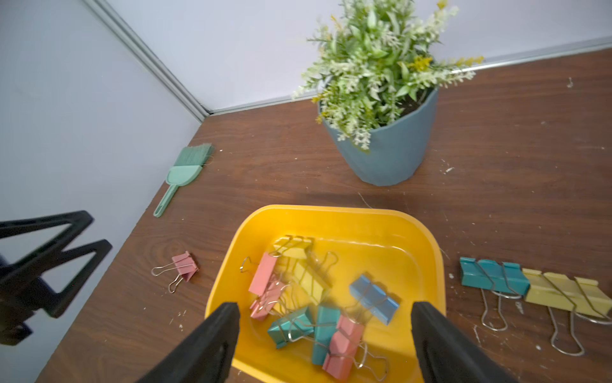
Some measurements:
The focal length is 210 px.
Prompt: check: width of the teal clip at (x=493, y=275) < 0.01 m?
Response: No.

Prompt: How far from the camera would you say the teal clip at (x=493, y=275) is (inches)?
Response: 8.3

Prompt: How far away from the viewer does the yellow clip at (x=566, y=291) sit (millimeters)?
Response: 187

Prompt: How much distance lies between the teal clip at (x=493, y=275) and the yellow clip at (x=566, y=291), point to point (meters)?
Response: 0.051

